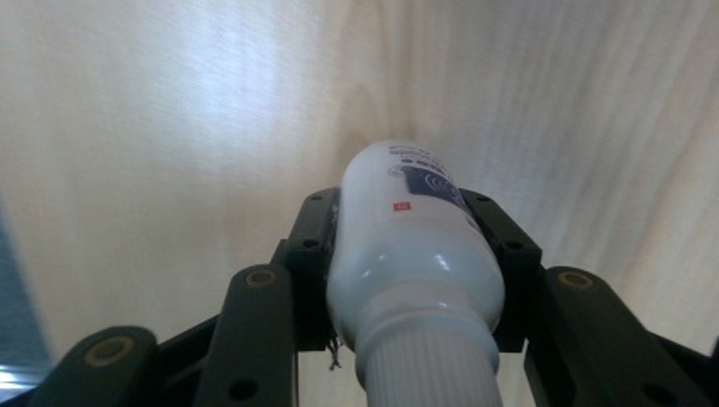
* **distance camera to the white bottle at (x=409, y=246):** 2.6 in.
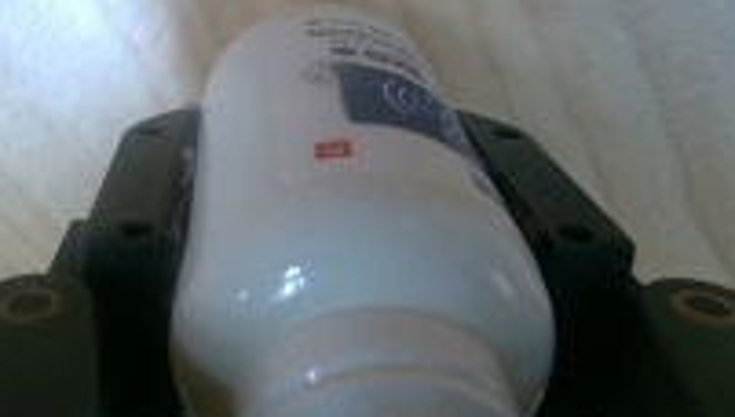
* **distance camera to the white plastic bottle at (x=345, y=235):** 2.6 in.
